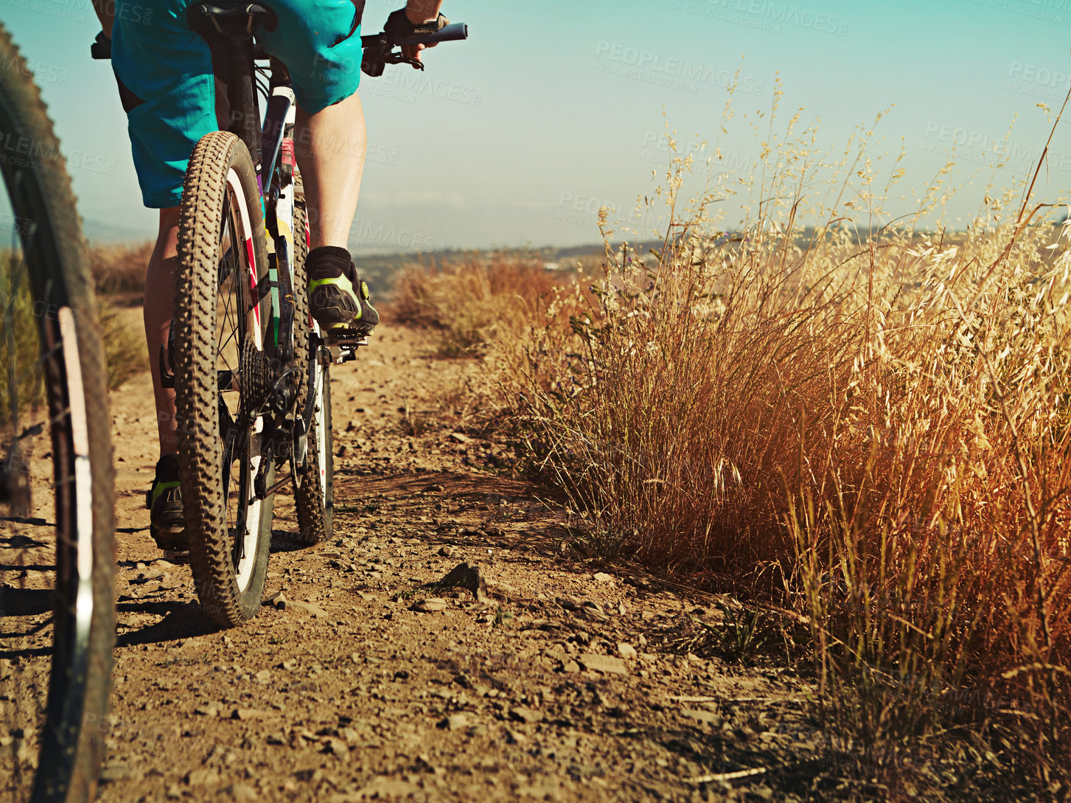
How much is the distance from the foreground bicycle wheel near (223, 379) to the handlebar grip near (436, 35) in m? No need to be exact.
0.8 m
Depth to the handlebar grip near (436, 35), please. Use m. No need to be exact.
1.7 m
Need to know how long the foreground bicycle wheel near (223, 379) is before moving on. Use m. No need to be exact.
0.6 m
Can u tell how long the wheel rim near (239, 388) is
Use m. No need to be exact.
0.6 m
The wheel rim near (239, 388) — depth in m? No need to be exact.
1.4 m
